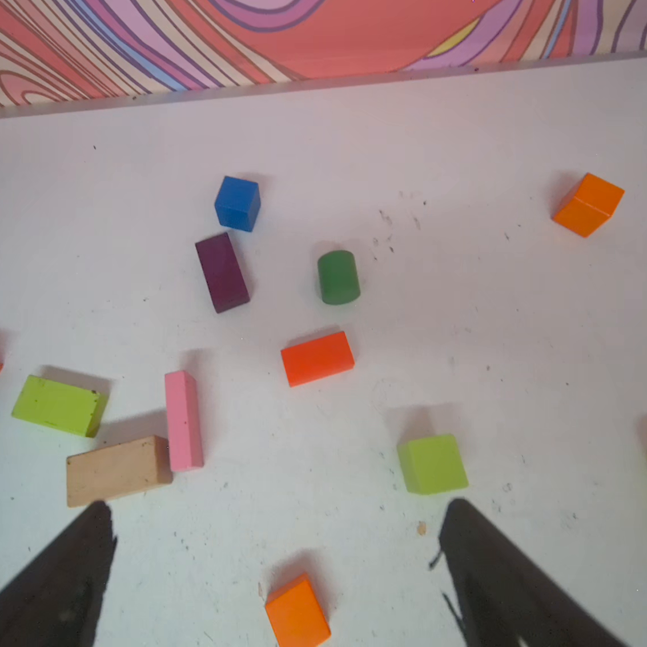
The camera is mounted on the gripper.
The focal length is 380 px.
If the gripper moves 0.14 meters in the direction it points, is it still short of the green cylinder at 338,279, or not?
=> Yes
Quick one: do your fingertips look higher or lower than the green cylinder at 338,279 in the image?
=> Lower
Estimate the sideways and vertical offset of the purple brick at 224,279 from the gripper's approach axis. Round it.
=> 0.04 meters to the left; 0.04 meters down
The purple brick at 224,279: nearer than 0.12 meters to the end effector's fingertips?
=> No
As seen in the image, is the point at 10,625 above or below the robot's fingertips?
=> Below
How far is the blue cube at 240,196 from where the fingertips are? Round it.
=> 0.27 meters
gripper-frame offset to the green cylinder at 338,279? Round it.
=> 0.05 meters to the right; 0.03 meters down; 0.21 meters forward
